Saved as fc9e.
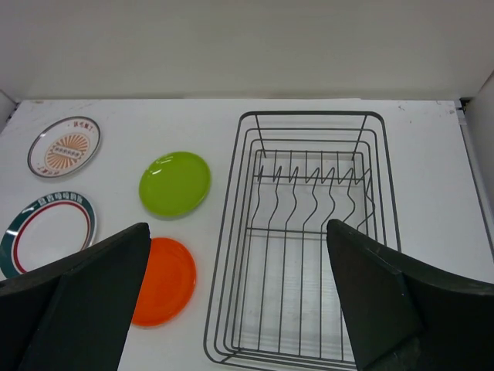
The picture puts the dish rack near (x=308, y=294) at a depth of 0.49 m.
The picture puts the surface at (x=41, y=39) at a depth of 0.66 m.
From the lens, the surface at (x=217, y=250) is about 0.55 m away.
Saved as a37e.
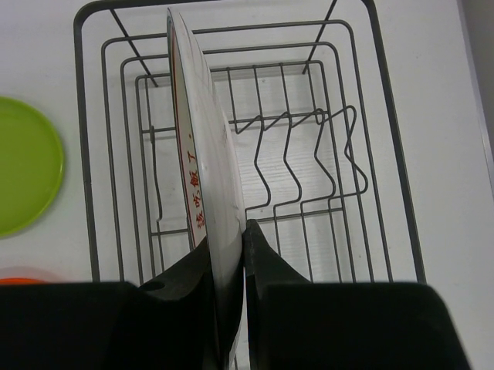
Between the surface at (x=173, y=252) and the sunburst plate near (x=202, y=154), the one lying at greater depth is the surface at (x=173, y=252).
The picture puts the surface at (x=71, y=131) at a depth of 0.34 m.
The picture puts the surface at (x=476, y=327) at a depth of 0.35 m.
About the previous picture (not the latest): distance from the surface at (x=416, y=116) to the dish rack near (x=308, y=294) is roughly 0.44 m
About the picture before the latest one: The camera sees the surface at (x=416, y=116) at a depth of 0.64 m.
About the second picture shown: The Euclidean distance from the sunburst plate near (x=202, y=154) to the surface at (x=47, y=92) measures 0.34 m.
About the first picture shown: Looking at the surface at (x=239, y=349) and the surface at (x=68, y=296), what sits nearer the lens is the surface at (x=68, y=296).
